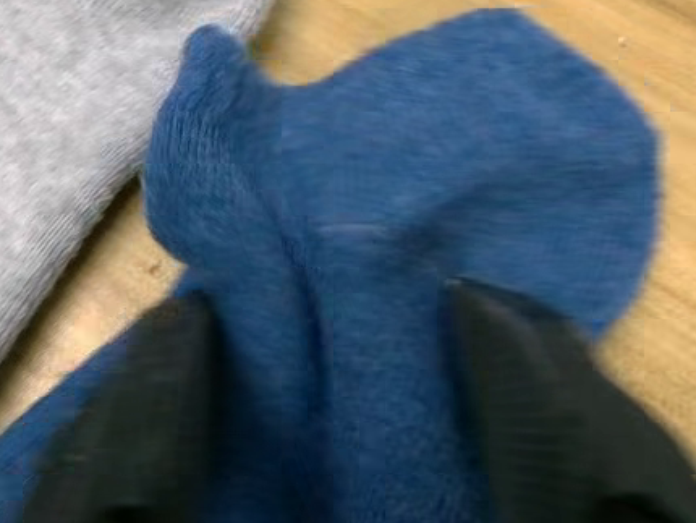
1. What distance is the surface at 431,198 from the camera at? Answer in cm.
10.3 centimetres
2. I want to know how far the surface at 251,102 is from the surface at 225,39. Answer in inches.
0.4 inches
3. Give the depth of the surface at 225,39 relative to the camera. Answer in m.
0.101 metres
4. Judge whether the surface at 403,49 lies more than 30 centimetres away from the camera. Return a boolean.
false
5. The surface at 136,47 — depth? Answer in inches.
4.8 inches
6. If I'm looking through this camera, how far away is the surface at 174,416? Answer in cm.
7.0 centimetres
